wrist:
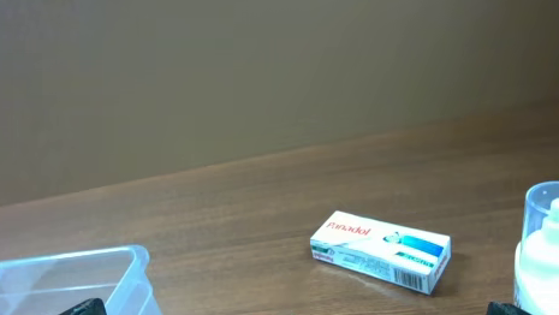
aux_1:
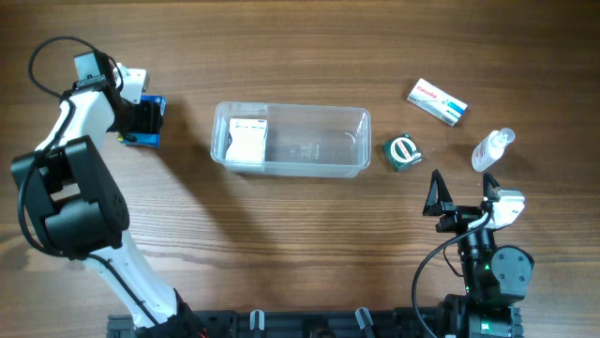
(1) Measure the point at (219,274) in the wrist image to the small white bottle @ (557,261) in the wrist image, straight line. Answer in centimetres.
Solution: 30.8
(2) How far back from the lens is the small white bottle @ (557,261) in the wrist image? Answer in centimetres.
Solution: 16.7
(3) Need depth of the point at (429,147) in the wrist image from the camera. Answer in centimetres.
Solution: 53.1
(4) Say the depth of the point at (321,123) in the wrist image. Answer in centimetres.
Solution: 61.5
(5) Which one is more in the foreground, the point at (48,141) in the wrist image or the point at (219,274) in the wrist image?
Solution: point at (219,274) in the wrist image
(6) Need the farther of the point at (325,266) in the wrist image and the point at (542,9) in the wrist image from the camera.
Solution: point at (542,9) in the wrist image
